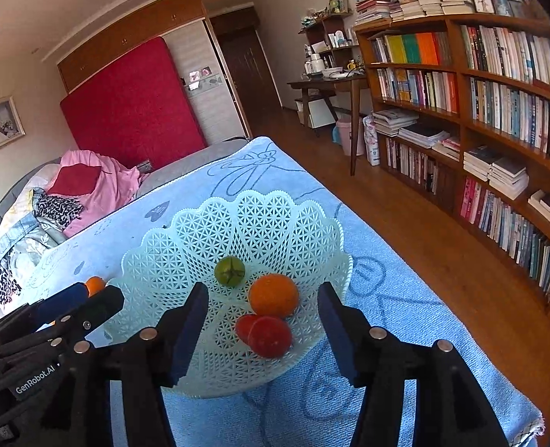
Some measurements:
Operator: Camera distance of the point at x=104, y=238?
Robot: 43.4 cm.
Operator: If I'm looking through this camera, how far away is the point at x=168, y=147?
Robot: 276.4 cm.
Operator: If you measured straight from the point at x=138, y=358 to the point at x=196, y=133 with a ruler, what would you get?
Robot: 315.5 cm.
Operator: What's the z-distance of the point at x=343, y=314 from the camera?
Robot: 8.7 cm.
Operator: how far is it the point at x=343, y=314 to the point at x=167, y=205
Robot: 44.1 cm.
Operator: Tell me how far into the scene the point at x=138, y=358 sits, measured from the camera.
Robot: 5.8 cm.
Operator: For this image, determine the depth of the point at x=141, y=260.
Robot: 22.3 cm.
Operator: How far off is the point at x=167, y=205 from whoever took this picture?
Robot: 44.7 cm.
